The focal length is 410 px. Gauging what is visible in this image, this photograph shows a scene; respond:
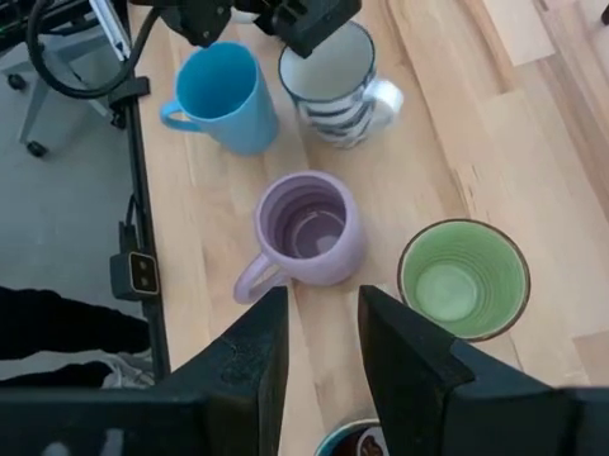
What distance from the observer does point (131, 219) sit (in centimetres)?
46.2

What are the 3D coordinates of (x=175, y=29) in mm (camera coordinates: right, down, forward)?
(-93, -143, 293)

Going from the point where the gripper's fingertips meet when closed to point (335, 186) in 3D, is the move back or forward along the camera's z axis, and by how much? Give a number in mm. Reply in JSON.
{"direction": "forward", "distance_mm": 219}

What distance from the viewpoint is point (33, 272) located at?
1.497 meters

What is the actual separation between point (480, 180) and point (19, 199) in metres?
1.780

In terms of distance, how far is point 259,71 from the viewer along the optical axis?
0.389m

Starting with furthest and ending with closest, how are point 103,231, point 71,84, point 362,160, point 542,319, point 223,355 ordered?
point 71,84, point 103,231, point 362,160, point 542,319, point 223,355

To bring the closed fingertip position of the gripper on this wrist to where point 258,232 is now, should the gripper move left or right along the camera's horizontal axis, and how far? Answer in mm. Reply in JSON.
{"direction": "left", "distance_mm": 44}

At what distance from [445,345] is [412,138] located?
394mm

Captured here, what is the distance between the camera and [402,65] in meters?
0.463

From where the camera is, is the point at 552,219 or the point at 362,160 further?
the point at 362,160

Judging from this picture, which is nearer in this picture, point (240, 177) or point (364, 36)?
point (364, 36)

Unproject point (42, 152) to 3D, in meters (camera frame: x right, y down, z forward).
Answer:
(-1.066, -0.307, 1.624)

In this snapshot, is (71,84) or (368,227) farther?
(71,84)

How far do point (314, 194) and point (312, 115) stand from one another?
0.233 feet

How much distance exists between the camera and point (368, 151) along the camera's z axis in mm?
446

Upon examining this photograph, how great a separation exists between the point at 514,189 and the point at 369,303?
364mm

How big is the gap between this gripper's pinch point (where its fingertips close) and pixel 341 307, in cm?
30.7

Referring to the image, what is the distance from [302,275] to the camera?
34.7 centimetres

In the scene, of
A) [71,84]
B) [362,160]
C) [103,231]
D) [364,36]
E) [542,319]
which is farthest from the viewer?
[71,84]

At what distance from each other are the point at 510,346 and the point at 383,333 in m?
0.340

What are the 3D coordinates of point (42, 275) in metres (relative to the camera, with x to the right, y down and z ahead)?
(-0.976, 0.177, 1.485)

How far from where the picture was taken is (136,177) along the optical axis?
1.652 feet

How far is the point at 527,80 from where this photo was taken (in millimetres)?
427

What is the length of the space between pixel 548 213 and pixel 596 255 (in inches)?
2.08

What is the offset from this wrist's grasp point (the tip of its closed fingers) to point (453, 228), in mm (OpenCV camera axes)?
(103, -19, 198)

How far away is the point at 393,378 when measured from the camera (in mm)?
80
